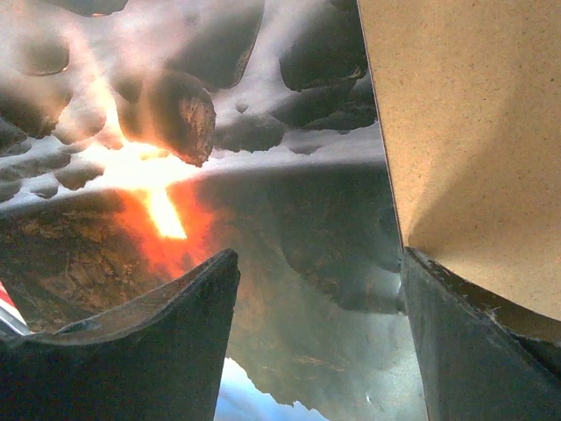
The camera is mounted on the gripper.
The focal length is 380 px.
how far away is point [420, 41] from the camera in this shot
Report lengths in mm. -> I'd estimate 111 mm.
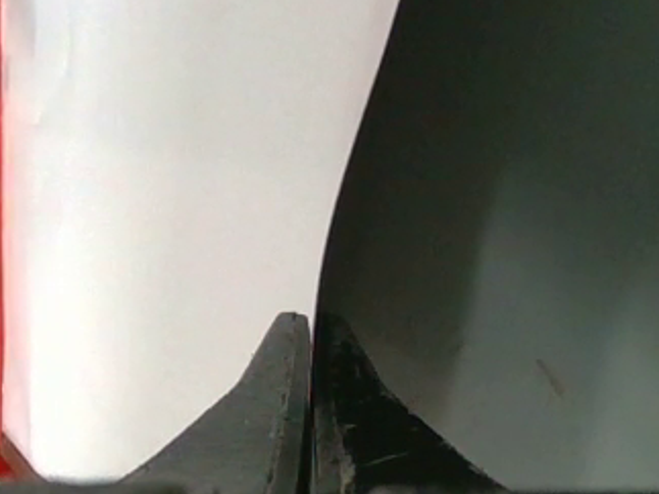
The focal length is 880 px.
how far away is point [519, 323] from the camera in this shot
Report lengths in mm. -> I'd estimate 151 mm.
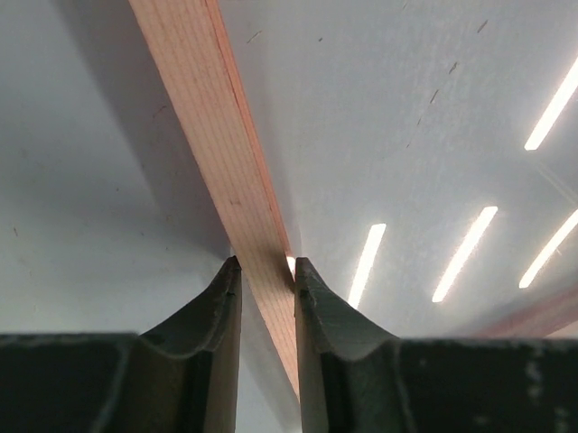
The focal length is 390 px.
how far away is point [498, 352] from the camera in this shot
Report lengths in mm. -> I'd estimate 34 mm.
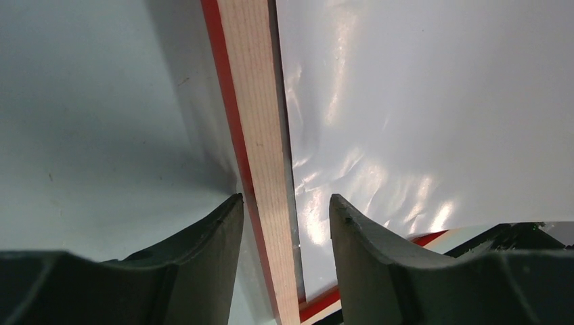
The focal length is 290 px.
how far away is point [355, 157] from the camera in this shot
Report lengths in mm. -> I'd estimate 181 mm.
